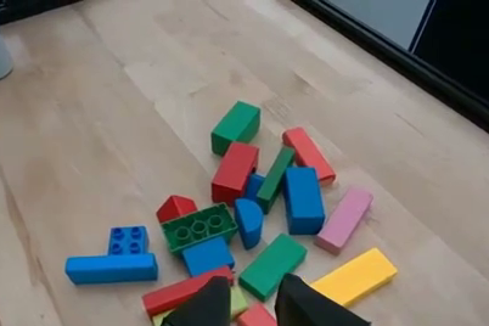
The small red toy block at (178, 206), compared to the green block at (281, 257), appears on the left side in the image.
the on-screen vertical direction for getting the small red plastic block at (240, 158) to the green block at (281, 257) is down
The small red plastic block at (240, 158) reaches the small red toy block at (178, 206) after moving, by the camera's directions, 6 cm to the left, 5 cm down and 2 cm back.
